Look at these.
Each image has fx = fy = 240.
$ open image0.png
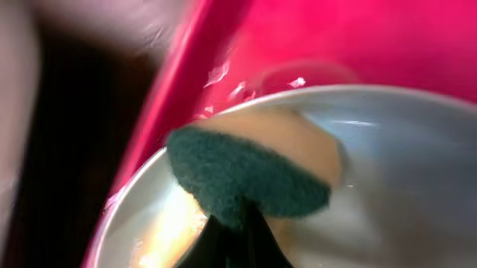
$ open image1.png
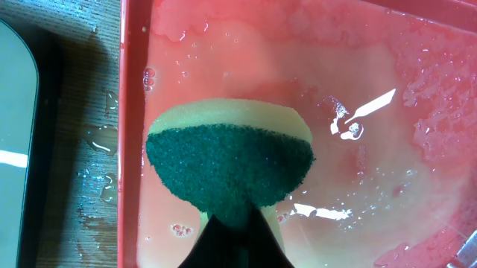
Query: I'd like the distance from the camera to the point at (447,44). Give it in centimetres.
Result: The z-distance from the camera to the point at (447,44) is 18.4 centimetres.
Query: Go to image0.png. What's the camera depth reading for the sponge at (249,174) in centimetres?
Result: The sponge at (249,174) is at a depth of 8.1 centimetres.
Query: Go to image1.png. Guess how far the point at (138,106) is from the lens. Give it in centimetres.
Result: The point at (138,106) has a depth from the camera of 16.2 centimetres.
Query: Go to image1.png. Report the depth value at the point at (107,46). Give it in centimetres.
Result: The point at (107,46) lies at roughly 15.0 centimetres from the camera.
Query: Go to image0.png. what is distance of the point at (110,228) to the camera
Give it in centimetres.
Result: The estimated depth of the point at (110,228) from the camera is 10.4 centimetres.
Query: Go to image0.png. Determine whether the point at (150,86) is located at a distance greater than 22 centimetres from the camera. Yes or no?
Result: No
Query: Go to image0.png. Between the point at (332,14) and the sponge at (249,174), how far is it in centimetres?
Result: A string stretched from the sponge at (249,174) to the point at (332,14) would measure 6.6 centimetres.
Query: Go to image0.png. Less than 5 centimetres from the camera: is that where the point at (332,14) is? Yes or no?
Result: No
